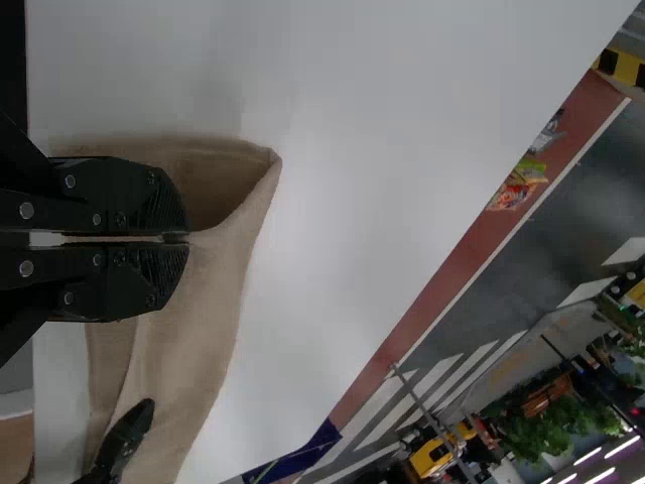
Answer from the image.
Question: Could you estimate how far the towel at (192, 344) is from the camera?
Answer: 0.476 m.

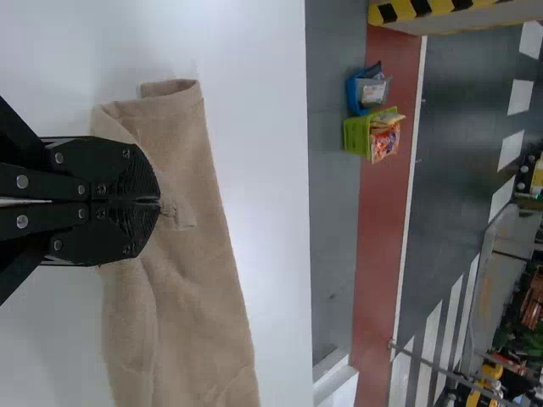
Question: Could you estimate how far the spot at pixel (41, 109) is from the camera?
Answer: 0.260 m.

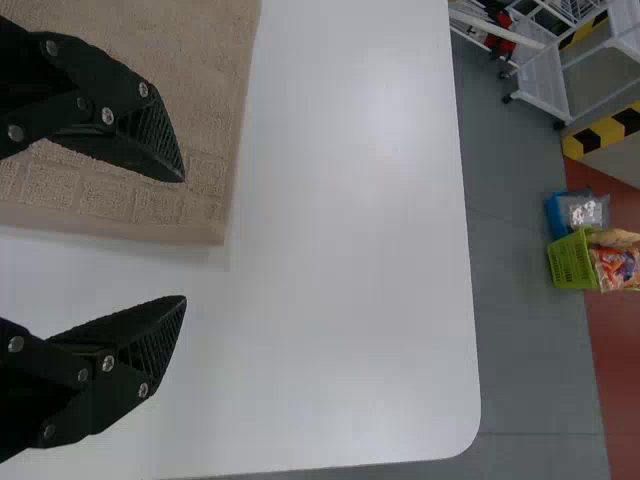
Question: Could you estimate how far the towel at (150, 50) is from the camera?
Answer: 0.275 m.

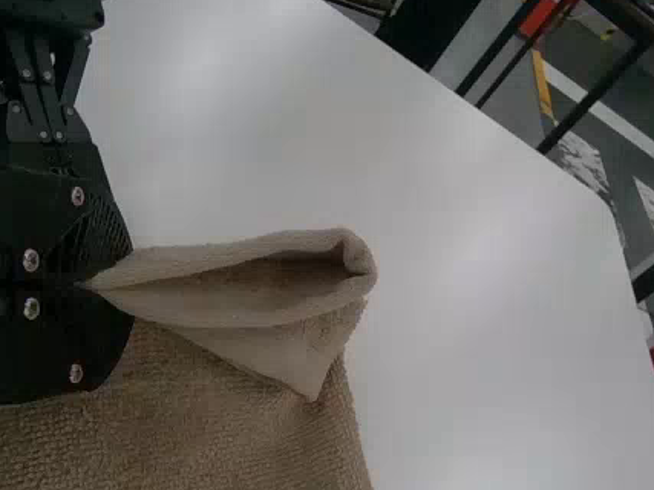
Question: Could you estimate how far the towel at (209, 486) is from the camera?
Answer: 0.256 m.

